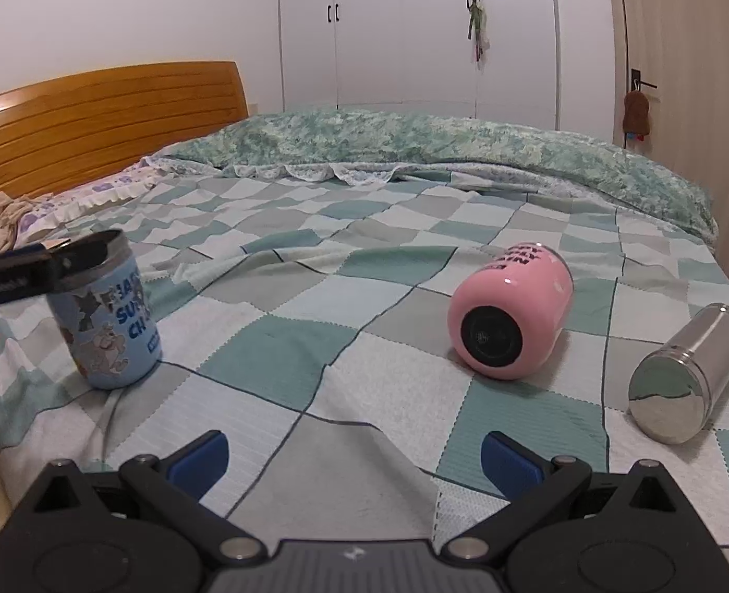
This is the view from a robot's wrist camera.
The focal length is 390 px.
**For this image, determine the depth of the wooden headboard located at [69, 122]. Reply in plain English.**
Around 113.8 cm.

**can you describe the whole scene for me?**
a robot gripper with blue pads is pointed across a bed with a green, grey and white checked cover. a blue cup with cartoon designs, a pink cup-like container on its side and a shiny silver cylinder are on the bed. behind them are a rolled or folded green patterned cover, a wooden headboard, white cupboard doors and a wooden door.

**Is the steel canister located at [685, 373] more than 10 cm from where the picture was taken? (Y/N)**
Y

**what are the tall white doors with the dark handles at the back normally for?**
closing off a closet or wardrobe

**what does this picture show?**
it shows a gripper facing a checked bed with a few drink containers on it, in a bedroom with white cupboards.

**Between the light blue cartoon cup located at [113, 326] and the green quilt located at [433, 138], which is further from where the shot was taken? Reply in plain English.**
The green quilt lies farther out.

